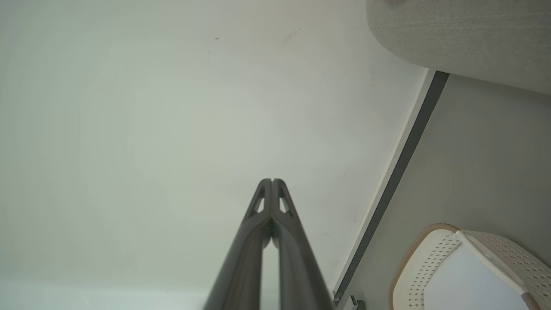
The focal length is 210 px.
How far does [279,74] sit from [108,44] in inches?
15.37

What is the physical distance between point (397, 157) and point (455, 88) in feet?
0.74

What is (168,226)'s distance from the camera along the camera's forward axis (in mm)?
758

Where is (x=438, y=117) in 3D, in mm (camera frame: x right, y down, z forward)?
(450, -144, 562)

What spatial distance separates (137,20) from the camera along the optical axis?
17.32 inches

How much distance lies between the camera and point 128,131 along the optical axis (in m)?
0.57

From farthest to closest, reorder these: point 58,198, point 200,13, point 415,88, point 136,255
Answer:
point 136,255 > point 58,198 > point 415,88 > point 200,13

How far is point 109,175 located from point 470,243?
86.8cm

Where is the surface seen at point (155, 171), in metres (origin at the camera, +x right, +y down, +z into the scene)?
(-0.360, 0.002, 0.634)

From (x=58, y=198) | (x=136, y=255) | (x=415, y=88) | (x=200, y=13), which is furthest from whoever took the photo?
(x=136, y=255)

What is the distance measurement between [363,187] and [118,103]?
754mm

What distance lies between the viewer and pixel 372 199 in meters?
0.73

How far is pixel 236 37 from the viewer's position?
0.47m

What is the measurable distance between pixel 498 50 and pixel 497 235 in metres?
0.37

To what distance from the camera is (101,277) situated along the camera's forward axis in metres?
0.87

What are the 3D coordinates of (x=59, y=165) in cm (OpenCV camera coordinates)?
(-62.9, -1.5, 59.3)

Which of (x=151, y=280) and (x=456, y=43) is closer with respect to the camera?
(x=456, y=43)

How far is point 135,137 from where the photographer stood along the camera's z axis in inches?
22.69

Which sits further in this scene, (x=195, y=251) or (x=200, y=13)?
(x=195, y=251)

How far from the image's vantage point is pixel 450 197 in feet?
1.69

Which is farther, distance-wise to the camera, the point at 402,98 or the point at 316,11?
the point at 402,98

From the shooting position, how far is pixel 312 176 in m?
0.67

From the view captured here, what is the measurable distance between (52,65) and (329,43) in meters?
0.65
